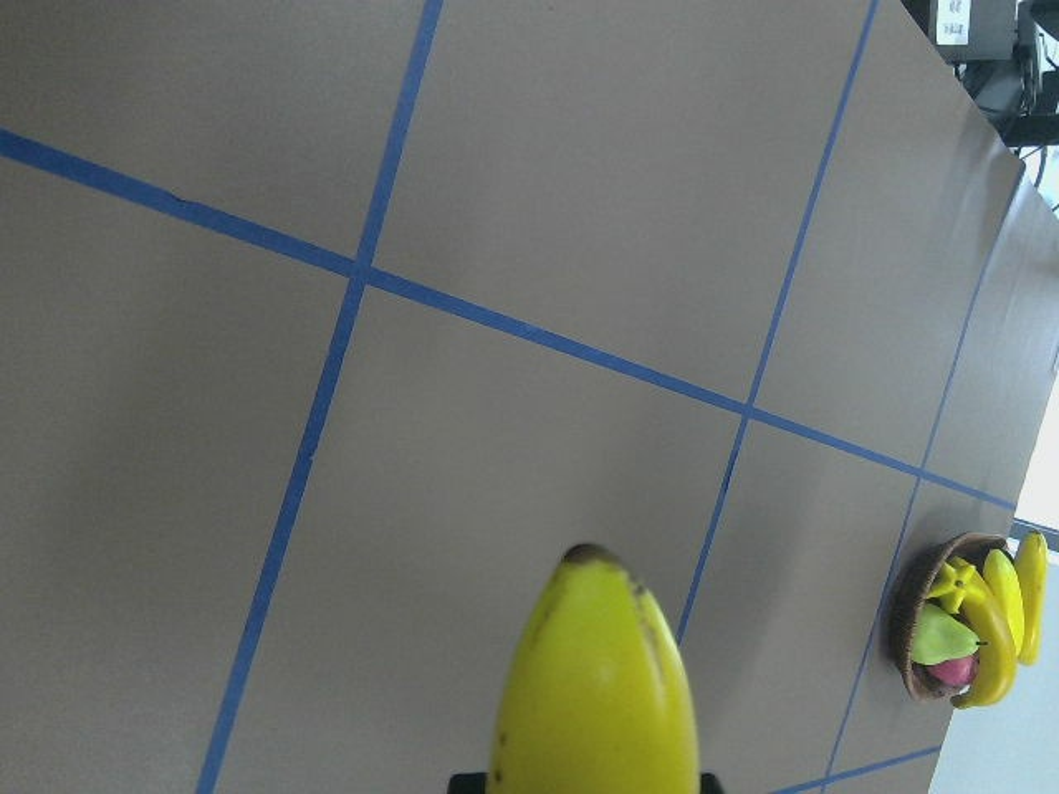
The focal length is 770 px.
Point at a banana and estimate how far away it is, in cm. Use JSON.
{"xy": [598, 712], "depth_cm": 12.4}
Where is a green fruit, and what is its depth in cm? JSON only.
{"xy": [943, 637], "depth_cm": 97.1}
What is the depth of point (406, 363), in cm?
44.3
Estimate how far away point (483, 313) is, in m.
0.471
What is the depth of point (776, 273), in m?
0.659
